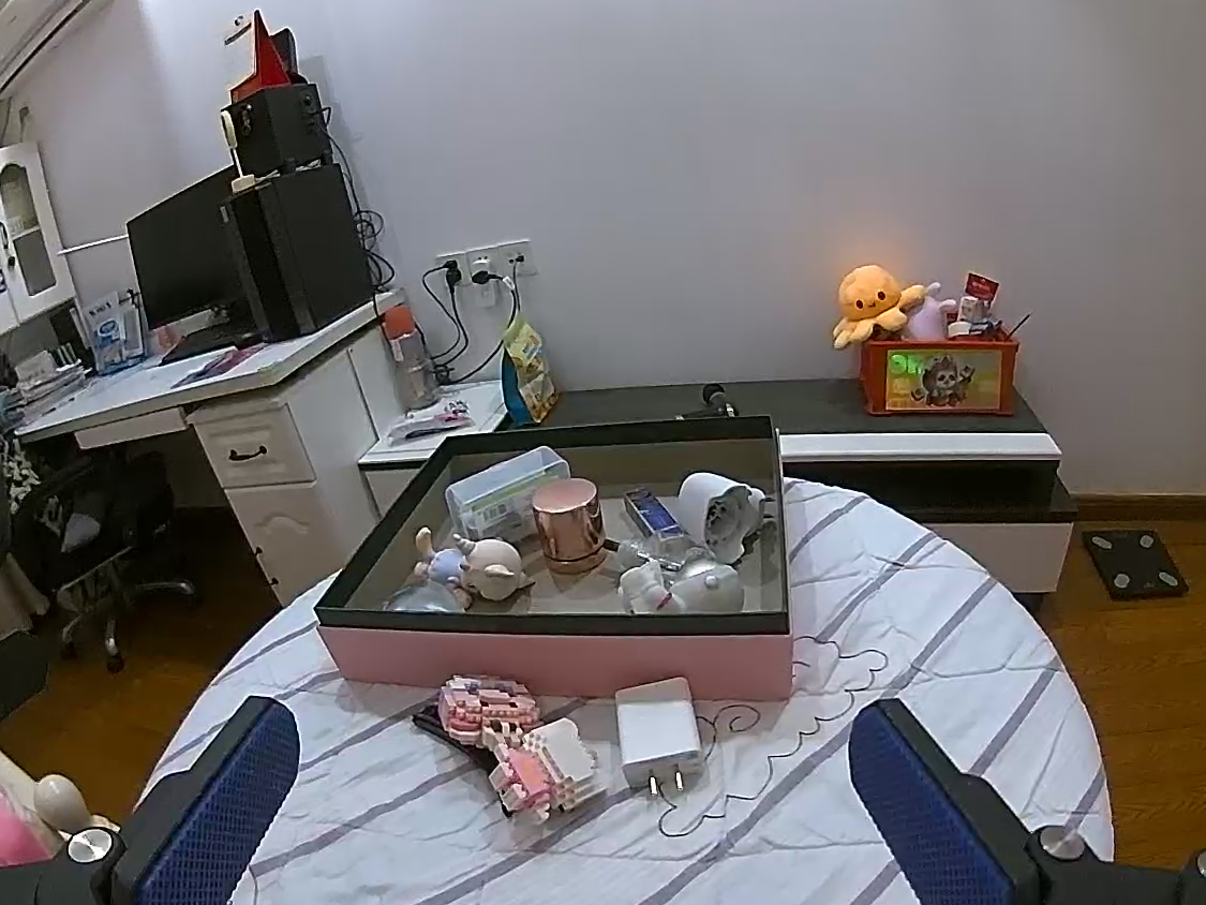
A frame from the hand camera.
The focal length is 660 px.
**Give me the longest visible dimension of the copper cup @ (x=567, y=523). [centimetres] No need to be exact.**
7 cm

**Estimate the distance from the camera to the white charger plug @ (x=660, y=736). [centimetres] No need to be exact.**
31 cm

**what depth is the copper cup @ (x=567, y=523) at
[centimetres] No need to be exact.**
44 cm

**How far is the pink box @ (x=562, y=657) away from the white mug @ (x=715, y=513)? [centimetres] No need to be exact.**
15 cm

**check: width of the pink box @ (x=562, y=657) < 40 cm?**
yes

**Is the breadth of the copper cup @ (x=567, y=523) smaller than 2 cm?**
no

